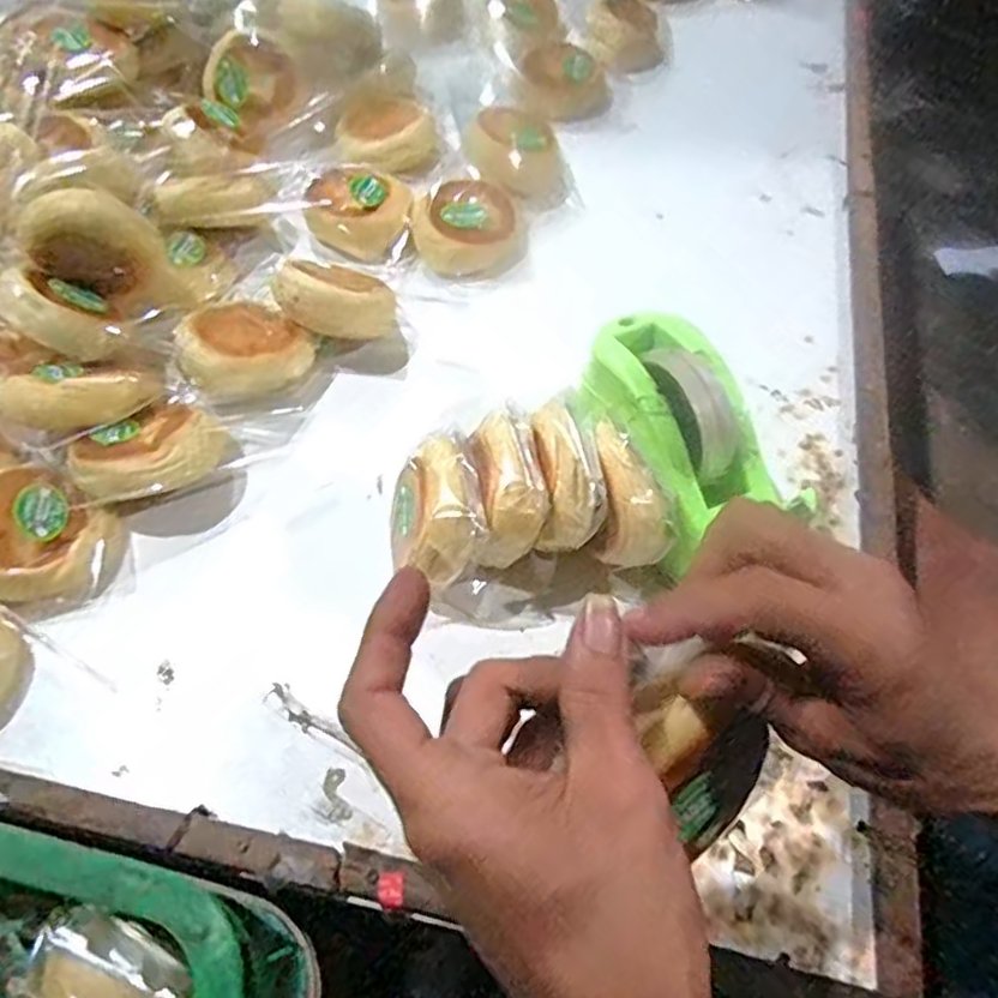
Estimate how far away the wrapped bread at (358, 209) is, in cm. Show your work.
Opposite edges: (304, 215), (409, 215)
Actual span: about 9.2 cm
Span in pixels = 409 - 304 = 105 px
Focal length: about 740 px
Distance = focal length * actual span / span in pixels = 740 * 9.2 / 105 = 64.8 cm
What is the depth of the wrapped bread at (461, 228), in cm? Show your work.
Opposite edges: (410, 228), (526, 228)
Actual span: about 10.0 cm
Span in pixels = 526 - 410 = 116 px
Distance = focal length * actual span / span in pixels = 740 * 10.0 / 116 = 63.8 cm
